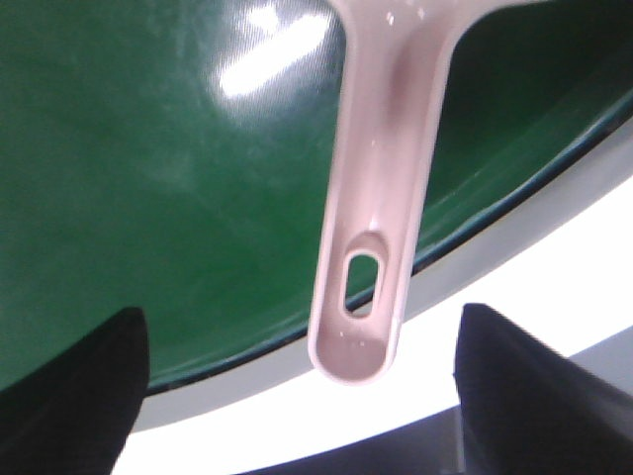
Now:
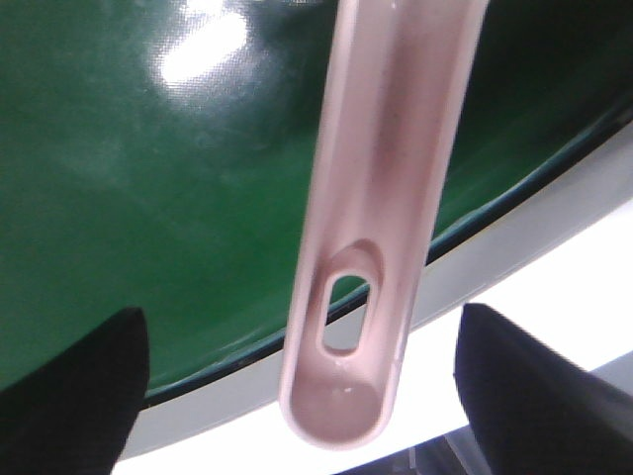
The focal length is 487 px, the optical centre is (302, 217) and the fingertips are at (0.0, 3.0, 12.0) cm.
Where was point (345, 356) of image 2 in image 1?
[361, 319]
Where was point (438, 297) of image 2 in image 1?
[444, 284]
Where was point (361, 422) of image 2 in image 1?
[370, 366]
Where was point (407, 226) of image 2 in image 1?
[404, 213]
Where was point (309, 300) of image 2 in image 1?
[329, 270]
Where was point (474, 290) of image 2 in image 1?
[476, 275]
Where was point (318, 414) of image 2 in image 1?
[338, 360]
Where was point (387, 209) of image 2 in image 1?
[386, 204]
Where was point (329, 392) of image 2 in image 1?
[348, 345]
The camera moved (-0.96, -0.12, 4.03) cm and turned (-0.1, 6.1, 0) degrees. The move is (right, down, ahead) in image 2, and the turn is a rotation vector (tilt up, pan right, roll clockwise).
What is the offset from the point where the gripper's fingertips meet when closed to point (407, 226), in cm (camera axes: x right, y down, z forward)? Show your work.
Match in image 1: (404, 213)
Lens distortion: small
With the camera's turn undone = (404, 213) rotated by (0.1, -6.1, 0) degrees = (351, 212)
Parallax in x = 351 - 407 = -56 px
Pixels from centre = 351 - 302 = 49 px
Depth = (focal length * move right - pixels from centre * move ahead) / parallax = (487 * (-0.96) - 49 * 4.03) / (-56) = (-467.52 - 197.47) / (-56) = -664.99 / (-56) = 11.9 cm
Right of the camera = (x - centre x) * depth / focal length = (407 - 302) * 11.9 / 487 = 2.6 cm
Down from the camera = (y - centre y) * depth / focal length = (226 - 217) * 11.9 / 487 = 0.2 cm
From the fingertips = (right, down, depth) - fingertips = (2.6, 0.2, 11.9) - (0.0, 3.0, 12.0) = (2.6, -2.8, -0.1) cm
Would closing now pinch that exact spot? no
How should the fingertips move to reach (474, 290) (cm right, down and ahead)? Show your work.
Match in image 1: (476, 275)
Lens distortion: small
With the camera's turn undone = (476, 275) rotated by (0.1, -6.1, 0) degrees = (419, 272)
Parallax in x = 419 - 474 = -55 px
Pixels from centre = 419 - 302 = 117 px
Depth = (focal length * move right - pixels from centre * move ahead) / parallax = (487 * (-0.96) - 117 * 4.03) / (-55) = (-467.52 - 471.51) / (-55) = -939.03 / (-55) = 17.1 cm
Right of the camera = (x - centre x) * depth / focal length = (474 - 302) * 17.1 / 487 = 6.0 cm
Down from the camera = (y - centre y) * depth / focal length = (290 - 217) * 17.1 / 487 = 2.6 cm
From the fingertips = (right, down, depth) - fingertips = (6.0, 2.6, 17.1) - (0.0, 3.0, 12.0) = (6.0, -0.4, 5.1) cm
Would closing now pinch that exact spot? no
